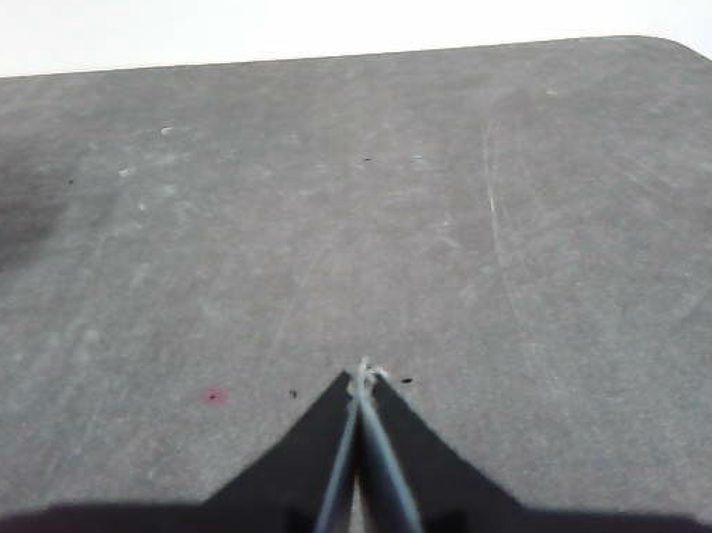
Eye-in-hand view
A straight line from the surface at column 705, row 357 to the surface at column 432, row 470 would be 26.3 cm long.
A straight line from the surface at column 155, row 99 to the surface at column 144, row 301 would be 34.8 cm long.
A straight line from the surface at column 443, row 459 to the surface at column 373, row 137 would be 46.4 cm long.
